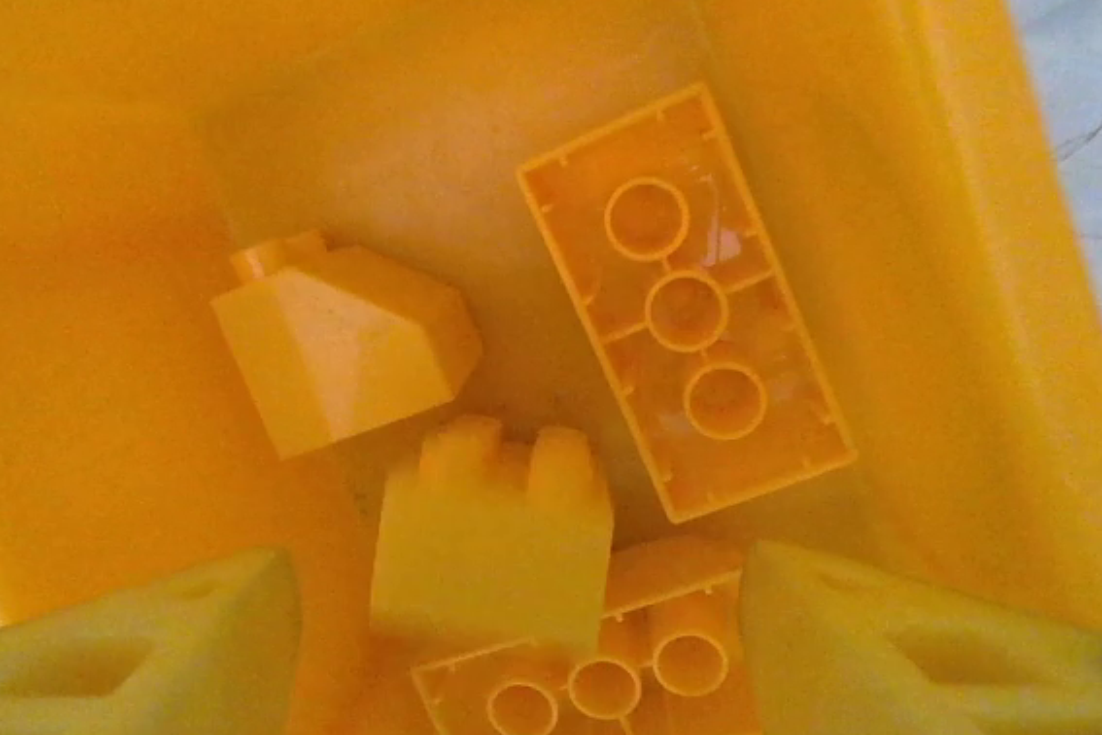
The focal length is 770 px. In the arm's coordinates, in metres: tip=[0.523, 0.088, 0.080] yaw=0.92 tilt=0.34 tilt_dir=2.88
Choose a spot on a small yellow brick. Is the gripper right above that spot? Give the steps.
Small yellow brick: at (484, 551)
Where the gripper would land: (536, 507)
Error right in the picture ≈ -0.007 m
Error up in the picture ≈ -0.007 m
Picture right, in the arm's axes = (cos(yaw), sin(yaw)) = (cos(0.92), sin(0.92)) = (0.606, 0.796)
Picture up, in the arm's axes = (-sin(yaw), cos(yaw)) = (-0.796, 0.606)
Move = error right * picture right + error up * picture up = -0.007 * (0.606, 0.796) + (-0.007) * (-0.796, 0.606) = (0.001, -0.010) m
Goal = tip + move = (0.523, 0.088) + (0.001, -0.010) = (0.524, 0.078) m
Length of the move = sqrt(0.001^2 + (-0.010)^2) = 0.010 m
Lined up (within 0.02 m)? 0.010 < 0.02, so yes
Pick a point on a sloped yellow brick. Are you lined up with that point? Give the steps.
Sloped yellow brick: at (339, 343)
Where the gripper would land: (536, 507)
Error right in the picture ≈ -0.028 m
Error up in the picture ≈ 0.025 m
Picture right, in the arm's axes = (cos(yaw), sin(yaw)) = (cos(0.92), sin(0.92)) = (0.606, 0.796)
Picture up, in the arm's axes = (-sin(yaw), cos(yaw)) = (-0.796, 0.606)
Move = error right * picture right + error up * picture up = -0.028 * (0.606, 0.796) + 0.025 * (-0.796, 0.606) = (-0.037, -0.007) m
Goal = tip + move = (0.523, 0.088) + (-0.037, -0.007) = (0.486, 0.081) m
Length of the move = sqrt((-0.037)^2 + (-0.007)^2) = 0.038 m
Lined up (within 0.02 m)? 0.038 >= 0.02, so no
